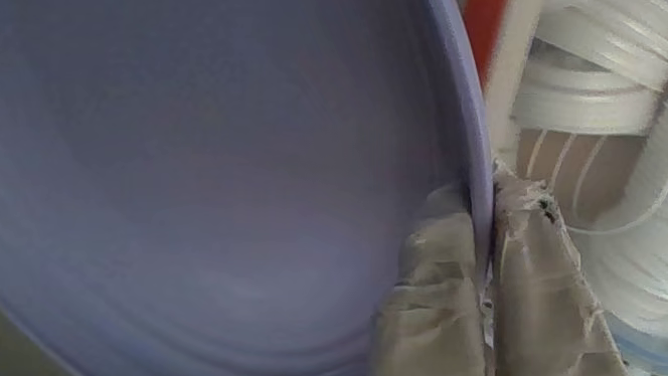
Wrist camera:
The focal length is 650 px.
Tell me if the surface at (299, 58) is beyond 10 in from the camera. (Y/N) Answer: N
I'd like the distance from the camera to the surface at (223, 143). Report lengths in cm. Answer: About 17.8 cm
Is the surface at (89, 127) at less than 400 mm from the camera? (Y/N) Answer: Y
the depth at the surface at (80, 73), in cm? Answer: About 19.0 cm
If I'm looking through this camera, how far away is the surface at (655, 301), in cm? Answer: About 33.4 cm
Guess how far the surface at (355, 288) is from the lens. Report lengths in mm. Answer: About 173 mm
